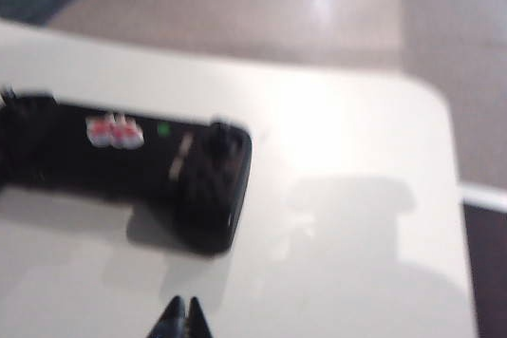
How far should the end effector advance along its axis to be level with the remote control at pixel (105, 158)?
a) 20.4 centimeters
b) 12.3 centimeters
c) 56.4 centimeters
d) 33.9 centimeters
a) 20.4 centimeters
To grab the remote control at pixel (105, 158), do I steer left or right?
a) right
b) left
b) left
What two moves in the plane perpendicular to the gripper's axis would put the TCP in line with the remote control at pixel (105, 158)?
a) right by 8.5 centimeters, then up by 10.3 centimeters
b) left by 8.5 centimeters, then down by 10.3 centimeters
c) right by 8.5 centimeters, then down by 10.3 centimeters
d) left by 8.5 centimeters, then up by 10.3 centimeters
b) left by 8.5 centimeters, then down by 10.3 centimeters
